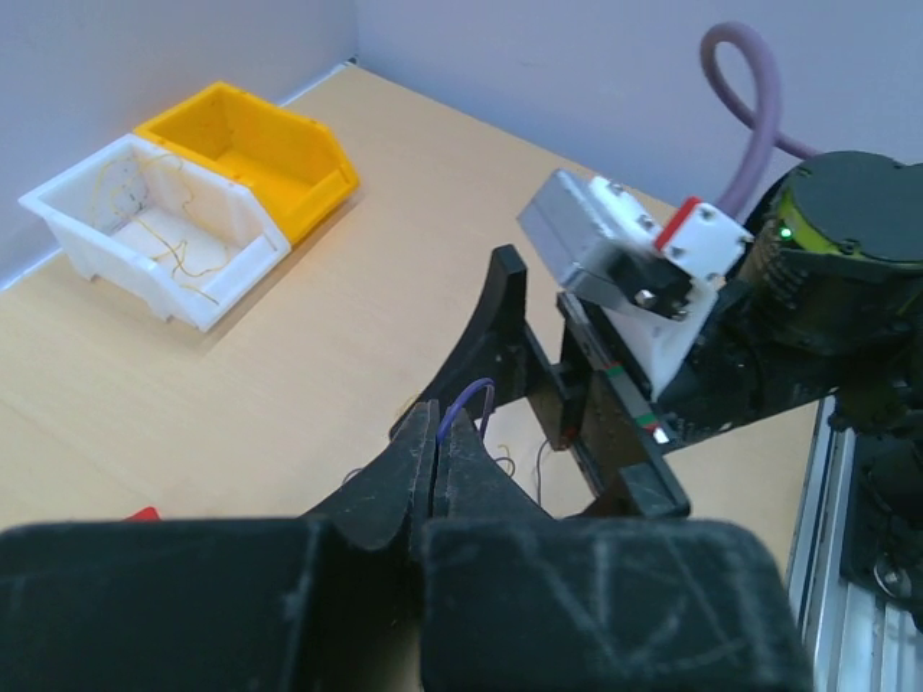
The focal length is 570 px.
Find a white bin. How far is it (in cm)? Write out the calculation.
Pixel: (142, 219)
Opposite edges: (101, 276), (210, 171)
Size in the image = √((210 − 101)² + (276 − 171)²) = 151 px
Physical size ≈ 13.7 cm
Distance = focal length × physical size ÷ size in the image = 570 × 13.7 ÷ 151 = 51.7 cm
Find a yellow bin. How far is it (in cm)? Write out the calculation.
Pixel: (254, 143)
Opposite edges: (188, 100), (338, 205)
Size in the image = √((338 − 188)² + (205 − 100)²) = 183 px
Physical size ≈ 18.6 cm
Distance = focal length × physical size ÷ size in the image = 570 × 18.6 ÷ 183 = 57.9 cm
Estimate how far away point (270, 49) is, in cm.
66.1
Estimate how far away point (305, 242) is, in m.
0.582
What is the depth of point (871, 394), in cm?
24.4
